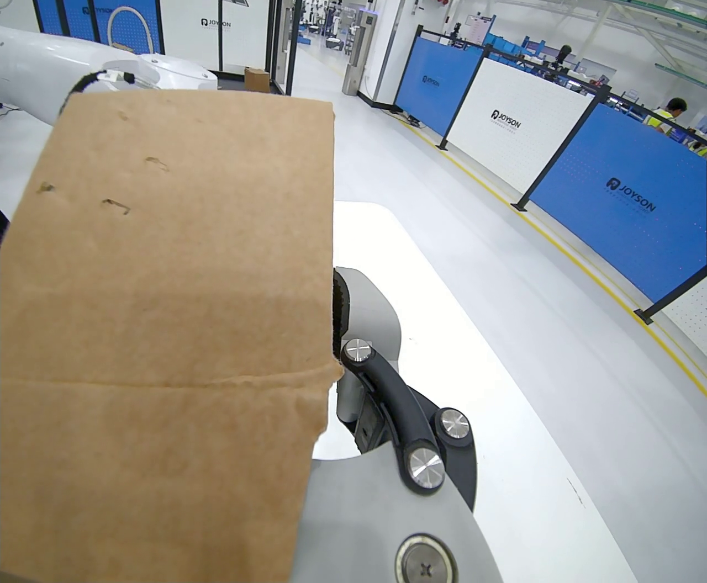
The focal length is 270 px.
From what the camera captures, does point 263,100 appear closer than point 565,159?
Yes

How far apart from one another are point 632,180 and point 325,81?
3.949m

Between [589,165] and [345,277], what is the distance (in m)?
2.970

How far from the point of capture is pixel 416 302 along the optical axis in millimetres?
470

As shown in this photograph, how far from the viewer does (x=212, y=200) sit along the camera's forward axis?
0.208ft

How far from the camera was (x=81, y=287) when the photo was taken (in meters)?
0.054

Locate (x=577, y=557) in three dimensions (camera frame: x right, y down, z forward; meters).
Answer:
(0.256, 0.291, 0.262)

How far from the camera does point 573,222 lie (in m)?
2.237

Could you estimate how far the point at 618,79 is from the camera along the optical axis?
3267 mm

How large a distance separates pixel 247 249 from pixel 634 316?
272.6 centimetres

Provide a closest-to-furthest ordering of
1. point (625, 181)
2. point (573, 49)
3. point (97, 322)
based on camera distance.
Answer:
point (97, 322) → point (625, 181) → point (573, 49)

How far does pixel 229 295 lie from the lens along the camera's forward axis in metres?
0.058

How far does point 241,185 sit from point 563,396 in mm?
1642

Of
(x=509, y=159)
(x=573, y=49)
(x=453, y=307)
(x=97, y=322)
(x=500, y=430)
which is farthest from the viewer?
(x=573, y=49)

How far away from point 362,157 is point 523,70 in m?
1.707

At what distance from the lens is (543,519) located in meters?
0.284

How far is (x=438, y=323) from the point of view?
44.8 cm

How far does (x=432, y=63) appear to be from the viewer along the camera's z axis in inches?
122.70

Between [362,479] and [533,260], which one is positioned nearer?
[362,479]

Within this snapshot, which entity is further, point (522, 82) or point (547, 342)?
point (522, 82)

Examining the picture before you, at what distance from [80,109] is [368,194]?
6.915 feet

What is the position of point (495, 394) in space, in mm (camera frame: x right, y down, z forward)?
(216, 151, 380)

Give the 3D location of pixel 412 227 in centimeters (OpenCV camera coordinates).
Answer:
(47.7, -42.7, 187.9)
